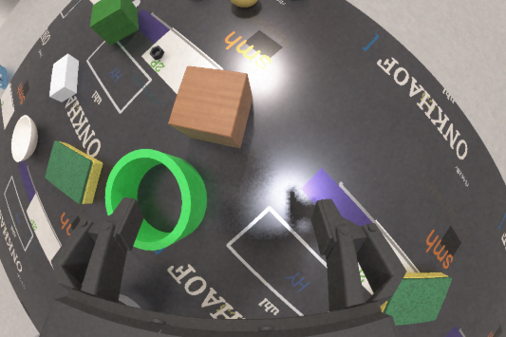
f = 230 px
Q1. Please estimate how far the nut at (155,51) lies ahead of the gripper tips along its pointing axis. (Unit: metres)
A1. 0.206 metres along the approach axis.

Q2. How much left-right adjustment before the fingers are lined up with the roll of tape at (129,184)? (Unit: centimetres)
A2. 10.9 centimetres to the left or so.

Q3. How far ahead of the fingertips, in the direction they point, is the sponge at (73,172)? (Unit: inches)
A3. 3.6 inches or so.

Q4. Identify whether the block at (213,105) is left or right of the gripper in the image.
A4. Left, judging by the image.

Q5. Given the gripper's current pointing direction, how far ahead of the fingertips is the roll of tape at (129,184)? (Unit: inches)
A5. Around 3.3 inches to go.

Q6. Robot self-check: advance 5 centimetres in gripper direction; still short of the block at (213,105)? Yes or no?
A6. yes

